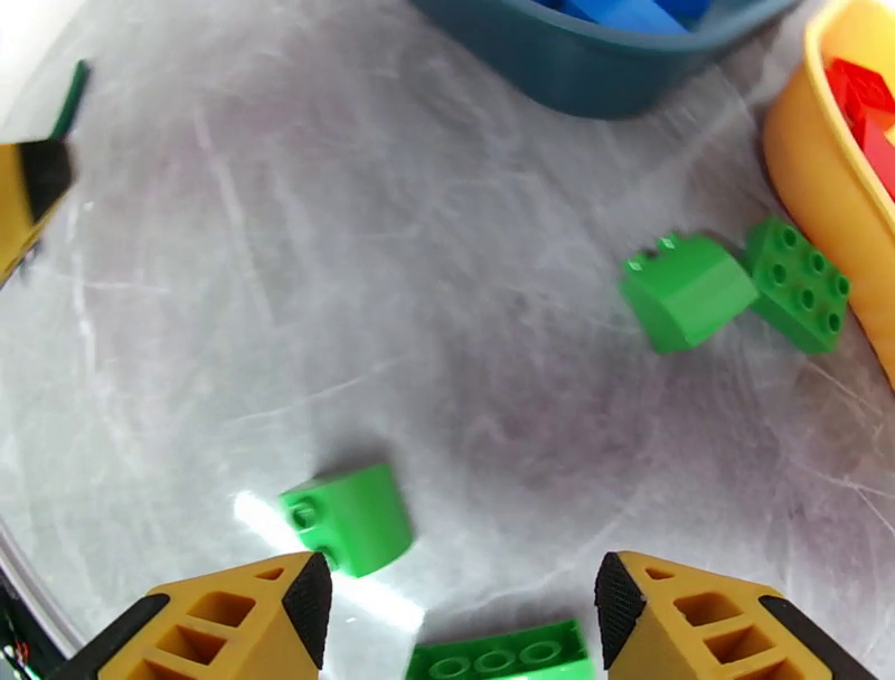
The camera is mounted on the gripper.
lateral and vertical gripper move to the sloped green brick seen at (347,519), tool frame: 1 in left / 1 in down
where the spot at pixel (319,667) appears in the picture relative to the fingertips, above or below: Below
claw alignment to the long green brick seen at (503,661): 1 in right / 3 in down
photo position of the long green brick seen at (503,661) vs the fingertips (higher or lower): Lower
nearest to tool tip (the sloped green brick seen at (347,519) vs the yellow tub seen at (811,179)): The sloped green brick
